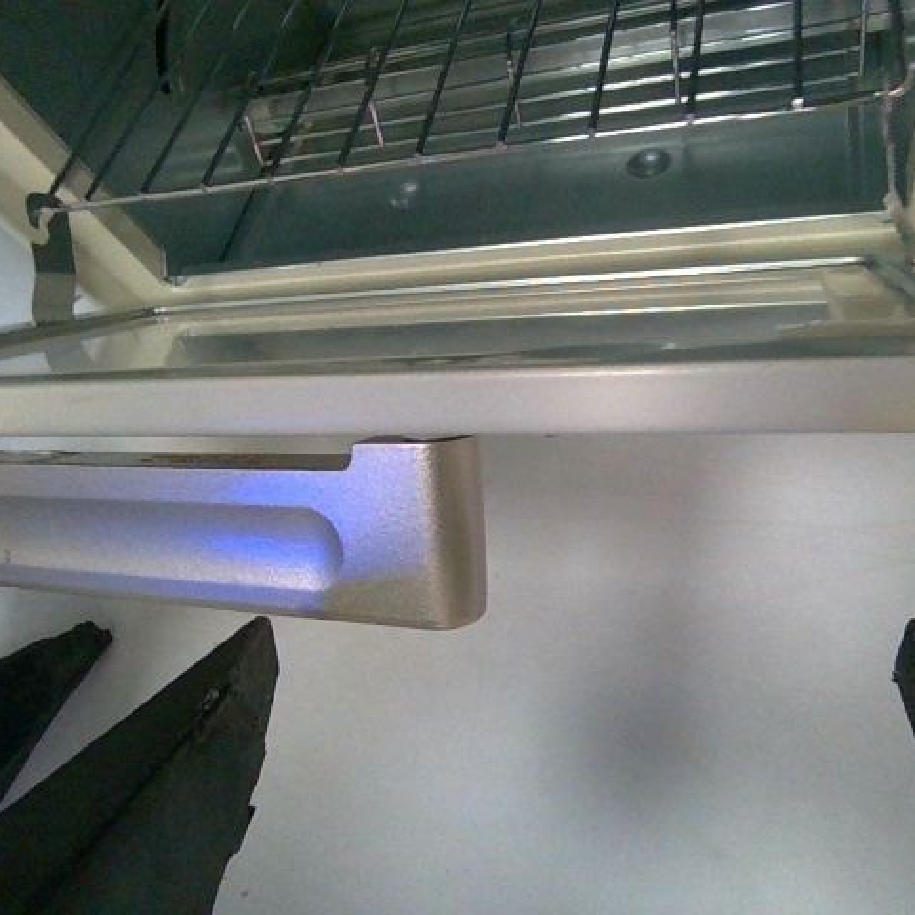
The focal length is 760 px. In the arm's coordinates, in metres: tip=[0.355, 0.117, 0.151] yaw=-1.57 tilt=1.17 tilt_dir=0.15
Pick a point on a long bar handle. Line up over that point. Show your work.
Long bar handle: at (185, 536)
Where the gripper would land: (685, 812)
Error right in the image ≈ -0.066 m
Error up in the image ≈ 0.025 m
Image right, in the arm's axes = (cos(yaw), sin(yaw)) = (cos(-1.57), sin(-1.57)) = (0.001, -1.000)
Image up, in the arm's axes = (-sin(yaw), cos(yaw)) = (1.000, 0.001)
Move = error right · image right + error up · image up = -0.066 · (0.001, -1.000) + 0.025 · (1.000, 0.001) = (0.025, 0.066) m
Goal = tip + move = (0.355, 0.117) + (0.025, 0.066) = (0.380, 0.183) m
Length of the move = √(0.025² + 0.066²) = 0.071 m
Lined up before the move (within 0.02 m)? 0.071 ≥ 0.02, so no
